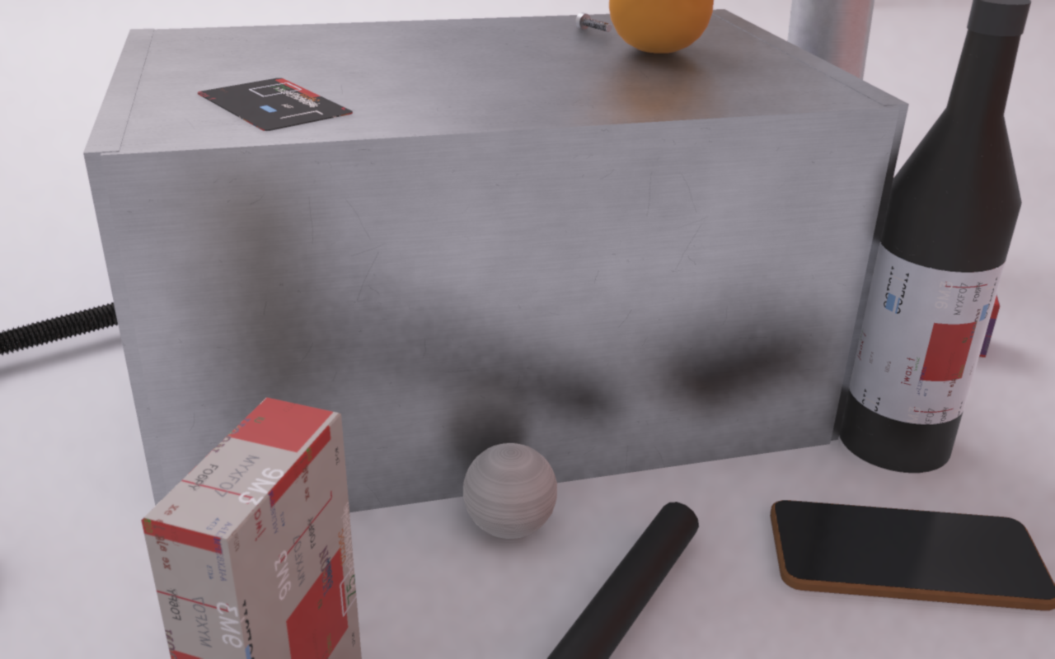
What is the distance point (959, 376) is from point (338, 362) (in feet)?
1.28

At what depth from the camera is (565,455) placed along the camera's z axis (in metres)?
0.65

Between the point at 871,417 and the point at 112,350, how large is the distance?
0.57 meters

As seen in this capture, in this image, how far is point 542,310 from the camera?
1.939 feet

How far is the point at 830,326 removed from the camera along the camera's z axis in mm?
651

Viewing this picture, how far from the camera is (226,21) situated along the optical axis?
5.838ft

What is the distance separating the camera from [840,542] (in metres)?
0.60

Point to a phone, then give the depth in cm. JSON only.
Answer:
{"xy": [910, 555], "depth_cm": 59.2}

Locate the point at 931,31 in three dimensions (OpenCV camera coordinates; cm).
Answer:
(73.6, -54.2, 183.0)

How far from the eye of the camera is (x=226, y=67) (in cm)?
62.7

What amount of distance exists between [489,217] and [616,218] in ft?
0.24

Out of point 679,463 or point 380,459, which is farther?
point 679,463

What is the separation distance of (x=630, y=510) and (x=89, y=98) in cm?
107.6

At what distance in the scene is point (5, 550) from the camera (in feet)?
1.94

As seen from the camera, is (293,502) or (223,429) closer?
(293,502)

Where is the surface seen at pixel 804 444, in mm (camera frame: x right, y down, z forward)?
(192, 80, 696)

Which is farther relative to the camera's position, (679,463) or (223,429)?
(679,463)

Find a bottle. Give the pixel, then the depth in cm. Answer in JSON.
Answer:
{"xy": [940, 261], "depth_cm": 60.1}

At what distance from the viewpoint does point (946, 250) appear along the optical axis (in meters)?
0.60
